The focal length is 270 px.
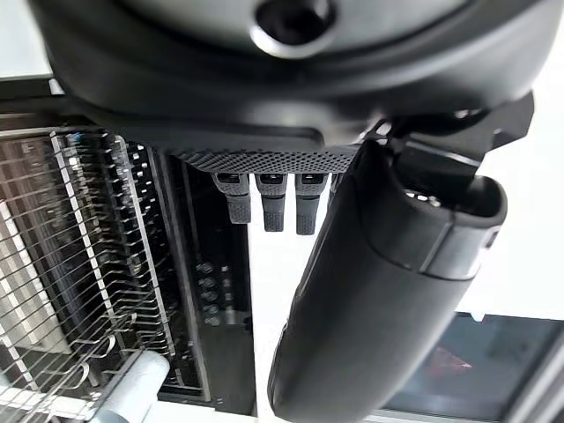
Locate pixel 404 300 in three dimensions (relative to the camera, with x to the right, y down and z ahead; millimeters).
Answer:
(27, 20, 66)

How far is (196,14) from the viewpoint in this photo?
0.144 ft

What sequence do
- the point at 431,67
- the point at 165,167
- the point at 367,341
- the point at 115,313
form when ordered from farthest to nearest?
the point at 115,313, the point at 165,167, the point at 367,341, the point at 431,67

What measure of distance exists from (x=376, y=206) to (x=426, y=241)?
0.043 feet

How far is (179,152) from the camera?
72 millimetres

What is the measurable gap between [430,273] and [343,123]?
40 mm

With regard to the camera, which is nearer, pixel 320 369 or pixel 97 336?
pixel 320 369

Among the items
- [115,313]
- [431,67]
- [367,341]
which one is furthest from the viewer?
[115,313]

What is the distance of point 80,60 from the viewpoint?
5.0cm

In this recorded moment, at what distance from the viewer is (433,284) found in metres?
0.064

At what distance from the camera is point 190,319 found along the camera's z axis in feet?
1.555

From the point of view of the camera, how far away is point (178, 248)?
422 millimetres

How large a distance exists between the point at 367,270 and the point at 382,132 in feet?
0.107

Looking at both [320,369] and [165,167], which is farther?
[165,167]

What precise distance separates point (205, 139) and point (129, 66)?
0.019m

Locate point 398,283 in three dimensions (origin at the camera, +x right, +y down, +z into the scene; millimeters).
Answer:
(25, 15, 65)

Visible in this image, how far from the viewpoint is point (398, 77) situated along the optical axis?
0.157ft

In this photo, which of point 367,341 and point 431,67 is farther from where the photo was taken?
point 367,341

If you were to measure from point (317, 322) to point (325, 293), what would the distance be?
0.034 ft

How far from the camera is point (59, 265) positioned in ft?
1.514

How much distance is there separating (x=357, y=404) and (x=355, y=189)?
72mm

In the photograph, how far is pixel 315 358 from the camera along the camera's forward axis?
0.083m

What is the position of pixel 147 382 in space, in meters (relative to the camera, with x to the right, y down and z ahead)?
(-0.258, 0.283, 0.470)
